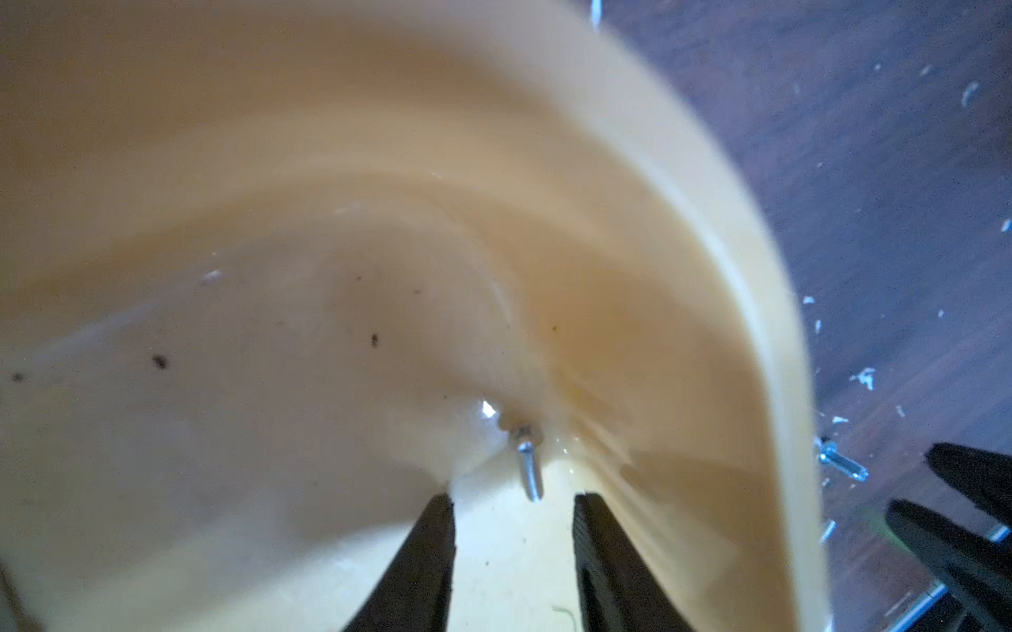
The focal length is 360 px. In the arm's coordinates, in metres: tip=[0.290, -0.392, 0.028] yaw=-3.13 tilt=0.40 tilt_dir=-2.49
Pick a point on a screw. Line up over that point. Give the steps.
Screw: at (830, 457)
Where the gripper would land: (498, 487)
Gap right in the picture ≈ 0.147 m
Gap up in the picture ≈ -0.022 m, ignoring height (the point only appears above the landing spot because of the viewpoint)
Picture right, in the arm's axes = (cos(yaw), sin(yaw)) = (cos(-3.13), sin(-3.13)) = (-1.000, -0.012)
Picture up, in the arm's axes = (-sin(yaw), cos(yaw)) = (0.012, -1.000)
Move = gap right × picture right + gap up × picture up = 0.147 × (-1.000, -0.012) + (-0.022) × (0.012, -1.000) = (-0.147, 0.020) m
Goal = tip + move = (0.290, -0.392) + (-0.147, 0.020) = (0.143, -0.372) m
Distance to move = √((-0.147)² + 0.020²) = 0.148 m
Lined up to begin with (within 0.02 m)? 0.148 ≥ 0.02, so no
